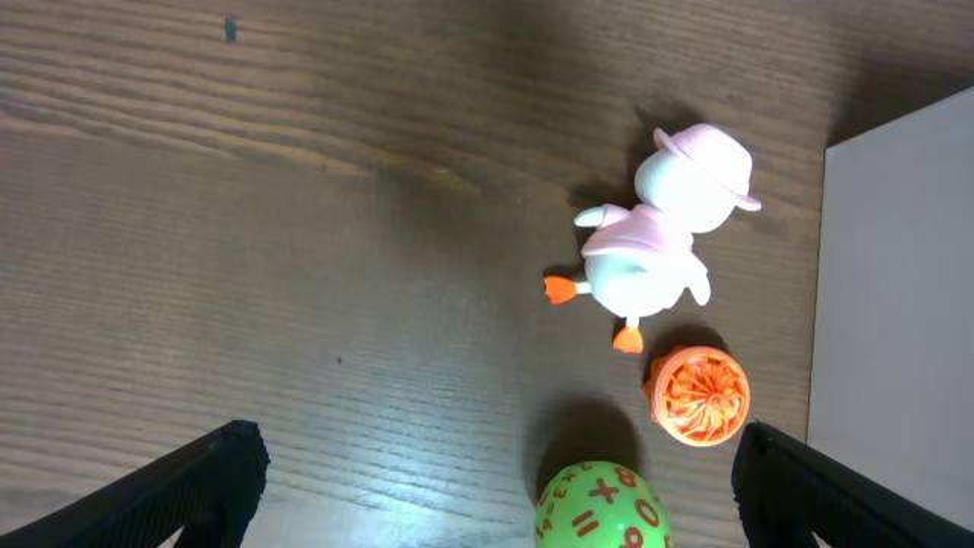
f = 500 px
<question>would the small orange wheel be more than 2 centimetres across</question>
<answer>yes</answer>
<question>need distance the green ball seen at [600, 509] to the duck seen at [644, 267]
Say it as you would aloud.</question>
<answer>eleven centimetres</answer>
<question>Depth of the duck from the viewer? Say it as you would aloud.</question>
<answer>twenty-three centimetres</answer>
